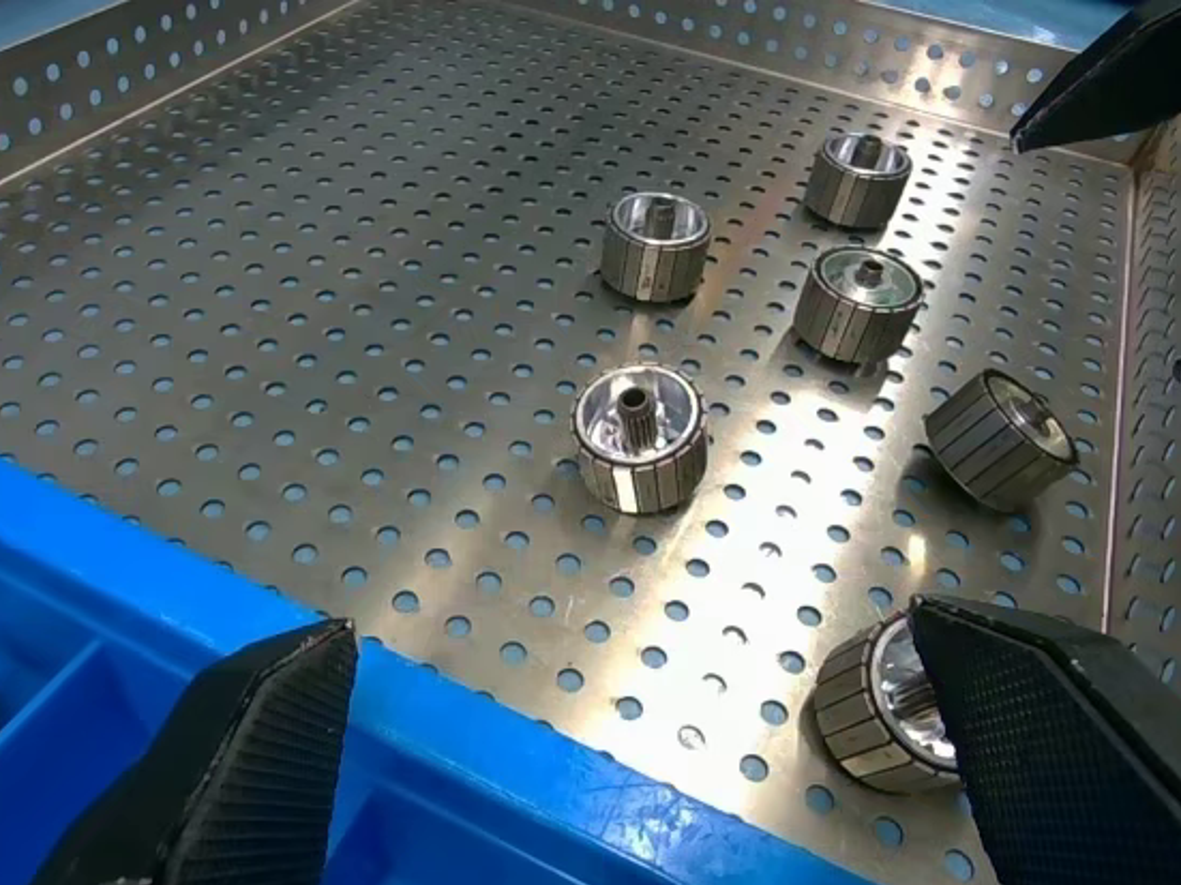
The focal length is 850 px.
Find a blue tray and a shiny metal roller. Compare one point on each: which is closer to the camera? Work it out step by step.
Blue tray: at (524, 883), depth ≈ 13.6 cm
Shiny metal roller: at (659, 234), depth ≈ 32.7 cm
Comparison: 13.6 < 32.7
Closer: blue tray
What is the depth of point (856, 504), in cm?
27.1
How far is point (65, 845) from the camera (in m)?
0.063
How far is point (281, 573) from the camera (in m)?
0.237
